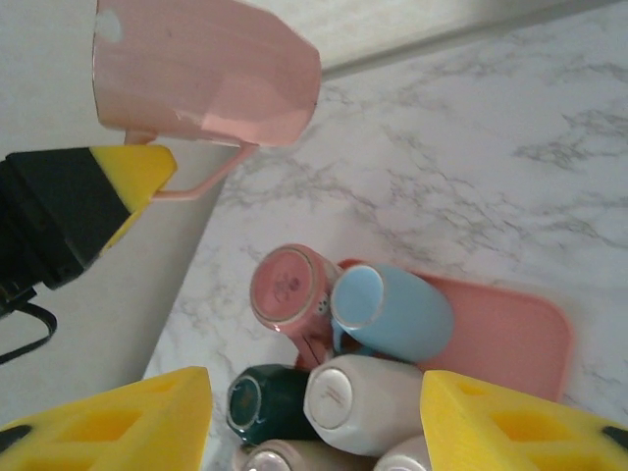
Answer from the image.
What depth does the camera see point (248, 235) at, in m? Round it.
The range from the camera to point (248, 235) is 0.66 metres.

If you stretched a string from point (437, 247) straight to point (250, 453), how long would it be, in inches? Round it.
The actual distance between point (437, 247) and point (250, 453) is close to 11 inches.

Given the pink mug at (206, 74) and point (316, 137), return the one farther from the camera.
Of the pink mug at (206, 74) and point (316, 137), the more remote from the camera is point (316, 137).

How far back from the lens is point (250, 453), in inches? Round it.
Point (250, 453) has a depth from the camera of 13 inches.

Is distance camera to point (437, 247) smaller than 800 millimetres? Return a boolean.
true

